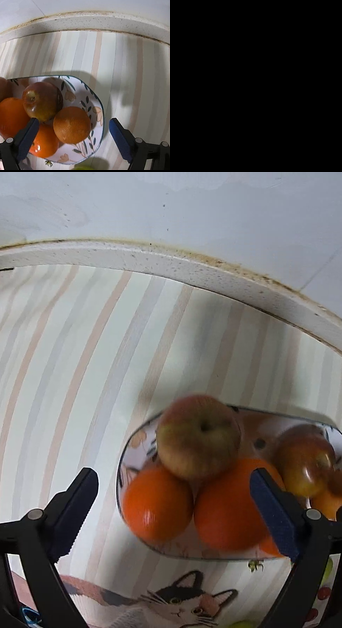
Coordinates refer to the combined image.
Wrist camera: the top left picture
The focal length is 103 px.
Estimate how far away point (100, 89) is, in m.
0.174
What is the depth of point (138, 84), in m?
0.155
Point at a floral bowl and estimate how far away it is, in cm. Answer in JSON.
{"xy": [91, 95], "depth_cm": 15.1}
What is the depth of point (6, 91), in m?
0.174
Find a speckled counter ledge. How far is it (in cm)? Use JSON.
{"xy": [91, 22], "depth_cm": 16.9}
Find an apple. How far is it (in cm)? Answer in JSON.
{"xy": [41, 101], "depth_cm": 13.4}
